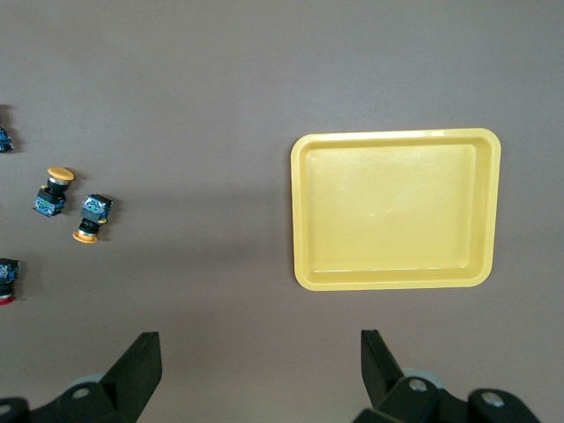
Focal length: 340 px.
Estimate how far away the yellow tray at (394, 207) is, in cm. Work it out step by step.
True size ≈ 33.2 cm
Edge pixels: (292, 213), (495, 206)
Size in pixels = √((495 − 292)² + (213 − 206)²) = 203 px
Depth = focal length × true size / size in pixels = 340 × 33.2 / 203 = 55.6 cm
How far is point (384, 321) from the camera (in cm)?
62.1
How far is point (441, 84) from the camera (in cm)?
54.2
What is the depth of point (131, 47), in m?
0.547
